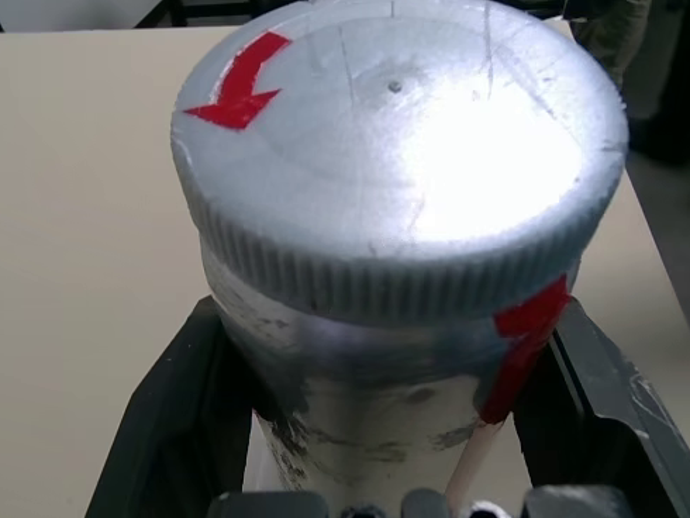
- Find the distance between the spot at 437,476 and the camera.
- 104 millimeters
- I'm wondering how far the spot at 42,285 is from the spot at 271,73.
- 327 millimeters
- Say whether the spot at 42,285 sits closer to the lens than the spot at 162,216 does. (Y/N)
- Y
